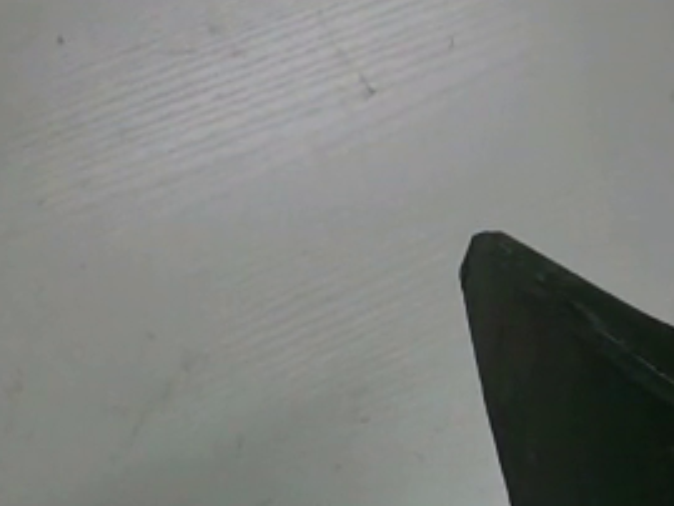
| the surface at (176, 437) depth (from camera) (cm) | 38 |
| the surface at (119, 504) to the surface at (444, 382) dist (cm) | 13 |
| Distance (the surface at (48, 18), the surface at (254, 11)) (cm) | 8 |
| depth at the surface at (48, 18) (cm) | 37 |
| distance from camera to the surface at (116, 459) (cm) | 38 |
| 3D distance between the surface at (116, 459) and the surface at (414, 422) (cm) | 11 |
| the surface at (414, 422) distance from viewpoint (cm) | 39 |
